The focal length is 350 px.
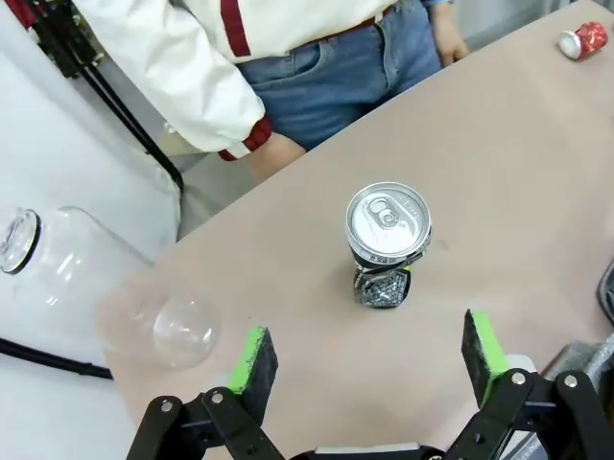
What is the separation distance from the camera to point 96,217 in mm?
1037

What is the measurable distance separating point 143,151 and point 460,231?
144.0 cm

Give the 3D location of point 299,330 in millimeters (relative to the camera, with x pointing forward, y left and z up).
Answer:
(324, 7, -91)

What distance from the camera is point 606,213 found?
299mm

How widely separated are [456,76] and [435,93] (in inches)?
2.16

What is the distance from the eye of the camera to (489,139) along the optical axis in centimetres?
37.2

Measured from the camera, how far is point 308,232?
1.204 ft

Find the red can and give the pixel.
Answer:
(583, 40)

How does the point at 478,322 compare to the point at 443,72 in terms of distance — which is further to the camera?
the point at 443,72

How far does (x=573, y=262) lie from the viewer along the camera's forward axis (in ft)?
0.948

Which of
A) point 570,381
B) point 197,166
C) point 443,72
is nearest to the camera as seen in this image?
point 570,381

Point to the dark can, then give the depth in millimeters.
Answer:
(388,245), 211 millimeters

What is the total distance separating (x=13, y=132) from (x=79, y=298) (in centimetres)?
91.3

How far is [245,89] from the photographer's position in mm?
408

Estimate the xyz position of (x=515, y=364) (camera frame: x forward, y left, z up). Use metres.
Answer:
(0.093, -0.068, -0.042)

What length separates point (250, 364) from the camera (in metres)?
0.114

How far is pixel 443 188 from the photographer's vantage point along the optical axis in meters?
0.357

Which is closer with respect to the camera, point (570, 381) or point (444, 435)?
point (570, 381)

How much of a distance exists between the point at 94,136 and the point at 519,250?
1257 millimetres
